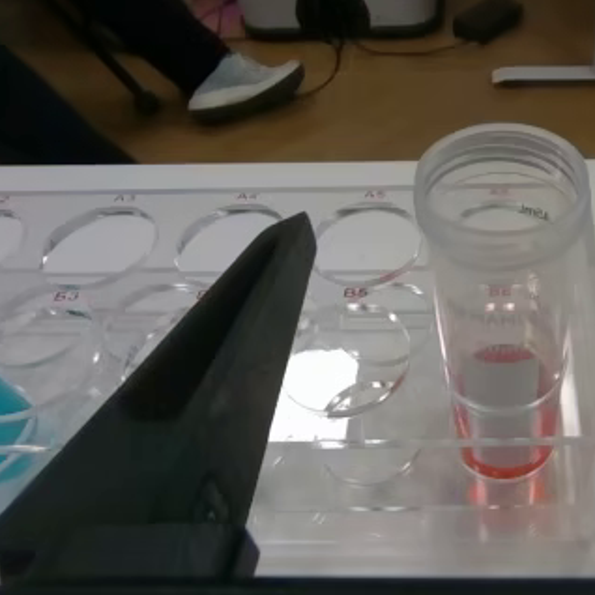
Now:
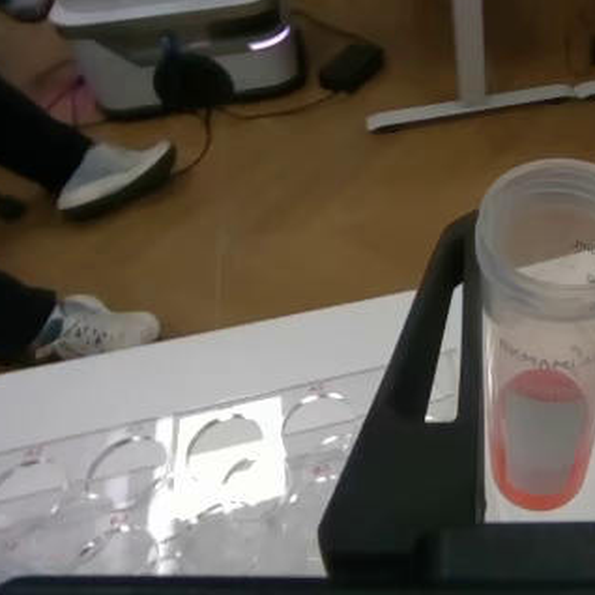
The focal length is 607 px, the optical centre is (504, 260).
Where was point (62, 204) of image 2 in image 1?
[192, 105]
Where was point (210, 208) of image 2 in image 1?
[325, 132]
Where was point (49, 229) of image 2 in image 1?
[178, 128]
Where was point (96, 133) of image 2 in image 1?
[235, 46]
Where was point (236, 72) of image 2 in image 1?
[374, 6]
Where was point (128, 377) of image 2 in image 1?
[181, 192]
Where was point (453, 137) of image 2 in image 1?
[578, 102]
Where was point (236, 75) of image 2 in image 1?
[374, 10]
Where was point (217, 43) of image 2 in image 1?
out of view
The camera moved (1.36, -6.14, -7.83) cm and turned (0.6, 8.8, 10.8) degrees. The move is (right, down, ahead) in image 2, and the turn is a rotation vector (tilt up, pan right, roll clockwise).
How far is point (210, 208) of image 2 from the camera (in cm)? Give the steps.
Match in image 1: (325, 132)
Lens distortion: small
With the camera's turn undone = (325, 132) rotated by (-0.6, -8.8, -10.8) degrees = (197, 178)
Shift in y = 178 - 208 = -30 px
Pixels from centre = 178 - 260 = -82 px
Depth = (focal length * move down - pixels from centre * move ahead) / shift = (607 * (-6.14) - (-82) * (-7.83)) / (-30) = (-3726.98 - 642.06) / (-30) = -4369.04 / (-30) = 145.6 cm
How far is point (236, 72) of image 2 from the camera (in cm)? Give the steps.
Match in image 1: (374, 6)
Lens distortion: small
With the camera's turn undone = (374, 6) rotated by (-0.6, -8.8, -10.8) degrees = (226, 40)
Shift in y = 40 - 72 = -32 px
Pixels from centre = 40 - 260 = -220 px
Depth = (focal length * move down - pixels from centre * move ahead) / shift = (607 * (-6.14) - (-220) * (-7.83)) / (-32) = (-3726.98 - 1722.6) / (-32) = -5449.58 / (-32) = 170.3 cm
